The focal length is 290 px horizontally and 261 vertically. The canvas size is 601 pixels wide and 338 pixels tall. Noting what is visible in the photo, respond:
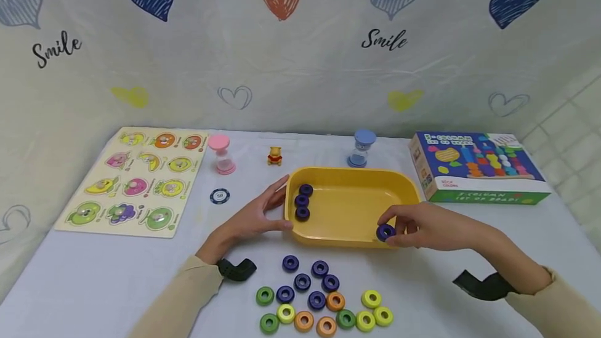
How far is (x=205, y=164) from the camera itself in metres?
0.639

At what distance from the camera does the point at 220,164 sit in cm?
62.2

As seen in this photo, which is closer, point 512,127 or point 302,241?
point 302,241

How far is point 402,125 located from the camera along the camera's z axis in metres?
0.736

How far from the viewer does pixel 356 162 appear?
0.651m

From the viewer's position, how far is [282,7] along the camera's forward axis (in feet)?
1.576

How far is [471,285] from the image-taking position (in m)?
0.393

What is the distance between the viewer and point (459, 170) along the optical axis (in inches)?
23.23

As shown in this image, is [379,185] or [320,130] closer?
[379,185]

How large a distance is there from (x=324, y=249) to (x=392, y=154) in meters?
0.300

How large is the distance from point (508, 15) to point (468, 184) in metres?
0.339

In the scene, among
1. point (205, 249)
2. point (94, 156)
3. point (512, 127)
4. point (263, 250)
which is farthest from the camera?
point (512, 127)

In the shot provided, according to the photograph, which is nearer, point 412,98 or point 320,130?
point 412,98

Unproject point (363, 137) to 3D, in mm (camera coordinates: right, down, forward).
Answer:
(128, -72, 590)

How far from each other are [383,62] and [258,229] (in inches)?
17.28

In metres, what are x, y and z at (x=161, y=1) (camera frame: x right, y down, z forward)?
(-0.238, -0.318, 0.469)

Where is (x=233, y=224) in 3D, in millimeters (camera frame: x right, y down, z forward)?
(-115, 104, 498)

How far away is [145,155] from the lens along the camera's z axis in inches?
25.45

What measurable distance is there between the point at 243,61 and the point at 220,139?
18.5 centimetres

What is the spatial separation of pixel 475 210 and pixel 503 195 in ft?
0.208

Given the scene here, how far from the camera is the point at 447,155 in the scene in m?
0.611

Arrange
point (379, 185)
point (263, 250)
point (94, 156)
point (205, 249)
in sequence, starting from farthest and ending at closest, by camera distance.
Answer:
point (94, 156) → point (379, 185) → point (263, 250) → point (205, 249)

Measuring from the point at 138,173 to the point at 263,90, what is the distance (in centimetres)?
33.9
